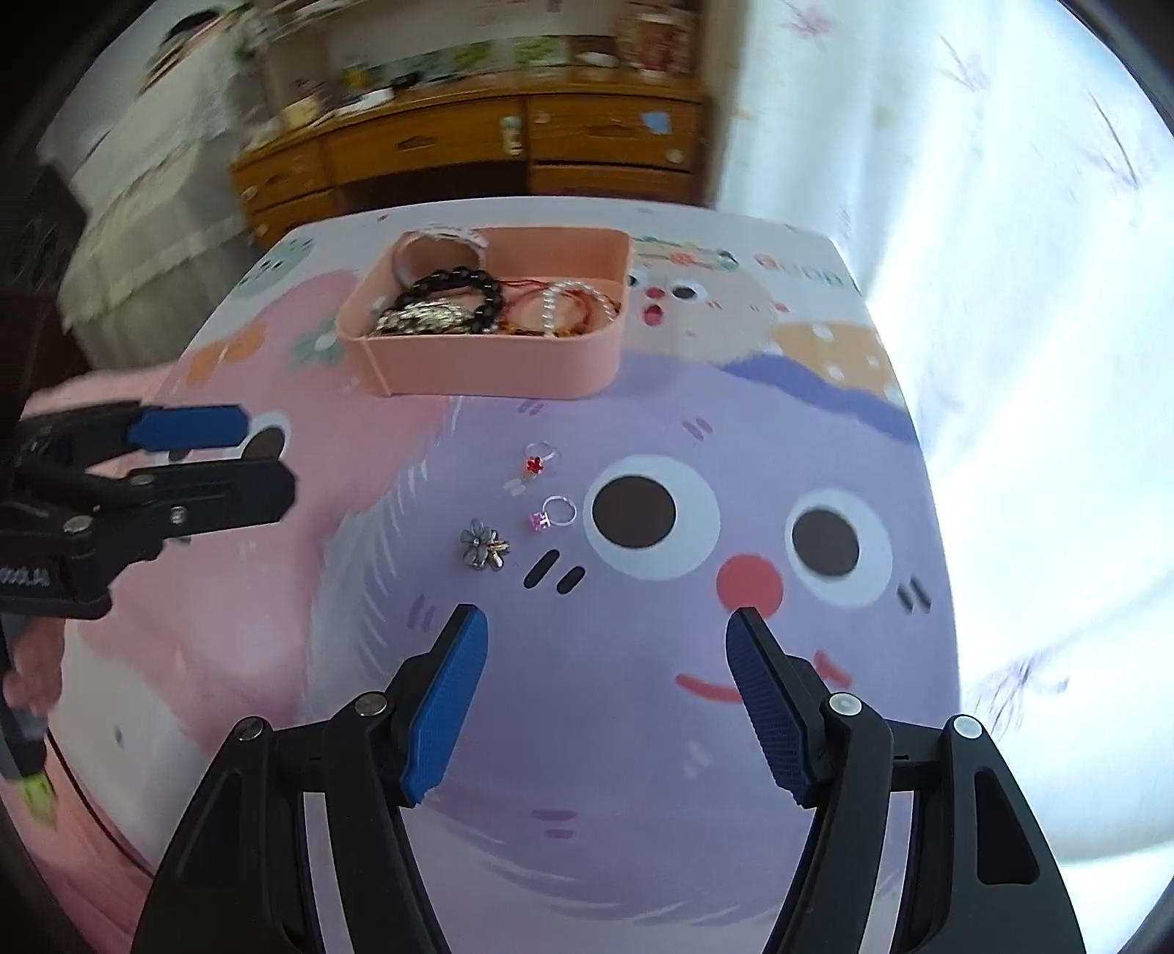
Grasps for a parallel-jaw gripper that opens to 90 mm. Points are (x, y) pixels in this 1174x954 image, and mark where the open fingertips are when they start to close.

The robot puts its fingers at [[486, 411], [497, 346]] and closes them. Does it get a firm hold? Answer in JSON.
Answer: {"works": true}

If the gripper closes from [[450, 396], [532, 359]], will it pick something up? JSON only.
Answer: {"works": false, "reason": "off_balance"}

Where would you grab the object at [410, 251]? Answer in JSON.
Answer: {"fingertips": [[526, 316], [649, 316]]}

